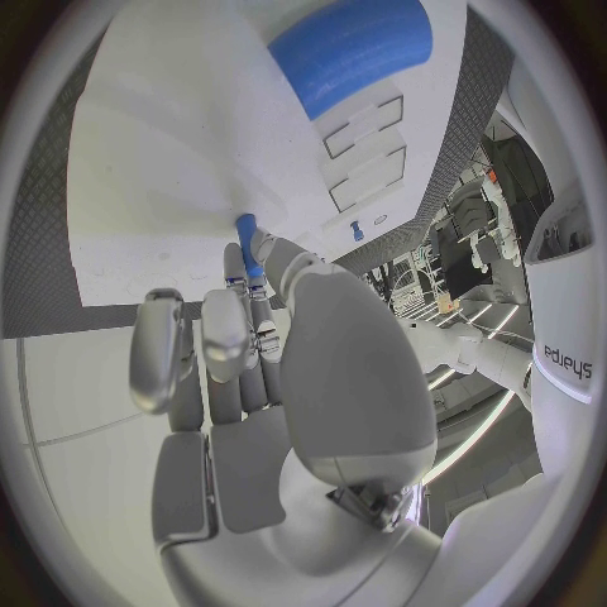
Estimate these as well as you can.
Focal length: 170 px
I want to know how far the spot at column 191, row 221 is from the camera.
4.6 in
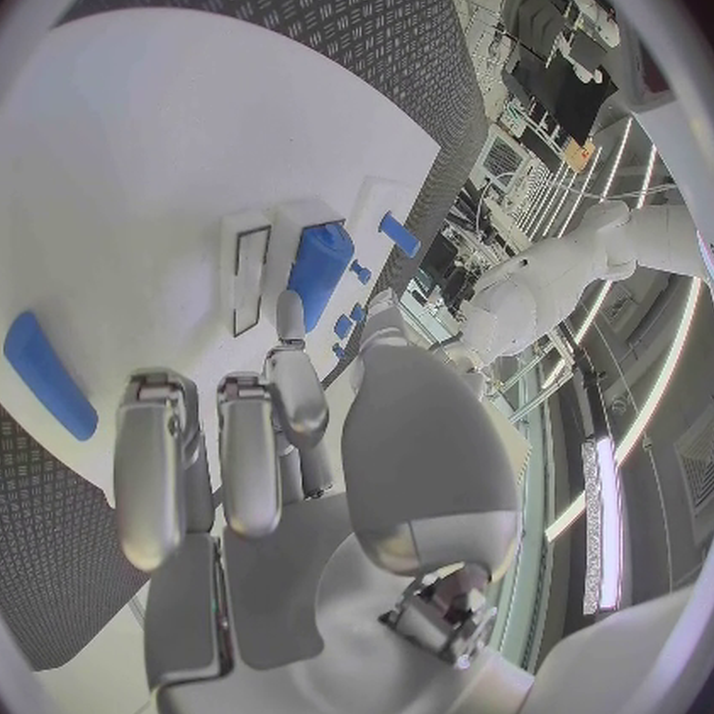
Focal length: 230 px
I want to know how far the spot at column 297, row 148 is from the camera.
3.6 in
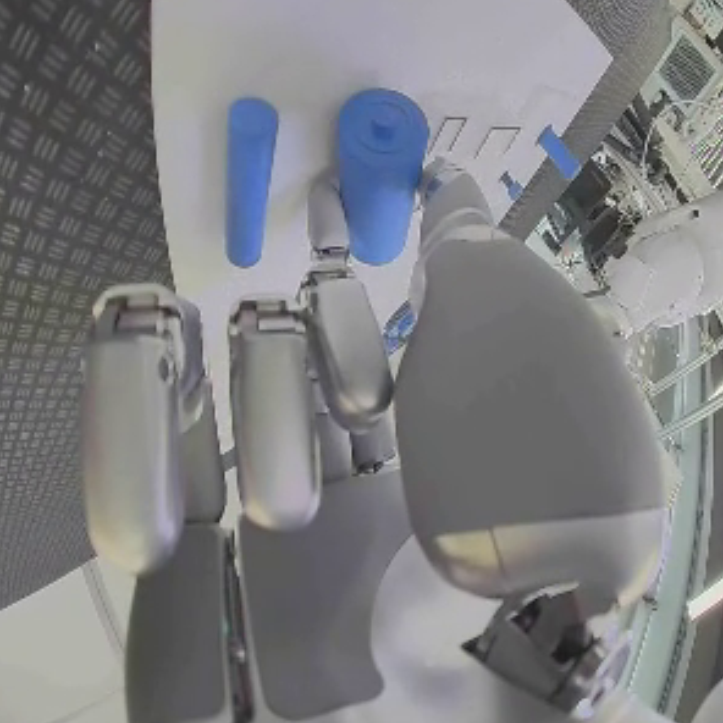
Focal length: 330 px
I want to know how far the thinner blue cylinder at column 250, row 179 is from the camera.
3.4 in
